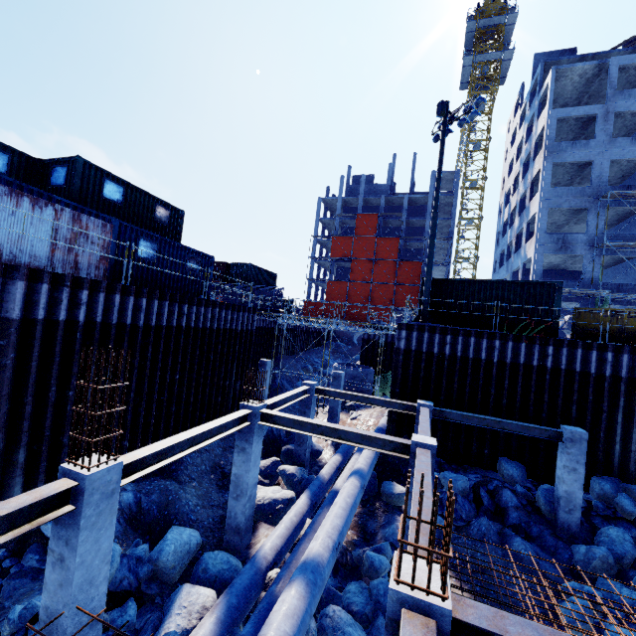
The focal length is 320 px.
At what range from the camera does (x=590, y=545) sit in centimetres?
1062

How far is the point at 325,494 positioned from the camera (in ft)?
40.7

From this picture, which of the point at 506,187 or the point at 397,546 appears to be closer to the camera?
the point at 397,546

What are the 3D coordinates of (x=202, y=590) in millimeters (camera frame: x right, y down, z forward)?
(-2502, 5894, 6871)

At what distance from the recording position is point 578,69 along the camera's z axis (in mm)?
27766

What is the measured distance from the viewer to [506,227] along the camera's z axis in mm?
42688

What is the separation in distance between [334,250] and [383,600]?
52.0m

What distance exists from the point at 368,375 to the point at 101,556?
69.8 ft

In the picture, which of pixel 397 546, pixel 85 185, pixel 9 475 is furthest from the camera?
pixel 85 185

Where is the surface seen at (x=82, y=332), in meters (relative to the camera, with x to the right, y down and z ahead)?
(-6.74, 0.41, 9.12)

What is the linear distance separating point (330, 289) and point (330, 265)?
517cm

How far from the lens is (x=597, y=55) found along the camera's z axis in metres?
30.5

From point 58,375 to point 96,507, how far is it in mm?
5354

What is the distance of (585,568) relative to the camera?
9766 mm

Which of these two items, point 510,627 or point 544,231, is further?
point 544,231

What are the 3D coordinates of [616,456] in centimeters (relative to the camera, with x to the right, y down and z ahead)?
(1172, 544, 1248)

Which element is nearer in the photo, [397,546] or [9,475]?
[9,475]

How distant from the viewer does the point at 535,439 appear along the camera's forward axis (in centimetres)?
1351

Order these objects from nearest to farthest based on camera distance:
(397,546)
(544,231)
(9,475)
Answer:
(9,475)
(397,546)
(544,231)

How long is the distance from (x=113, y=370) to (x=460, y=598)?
572 cm

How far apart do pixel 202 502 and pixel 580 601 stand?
37.0ft

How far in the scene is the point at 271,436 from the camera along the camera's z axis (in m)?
16.8

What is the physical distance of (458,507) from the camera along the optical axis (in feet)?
39.5
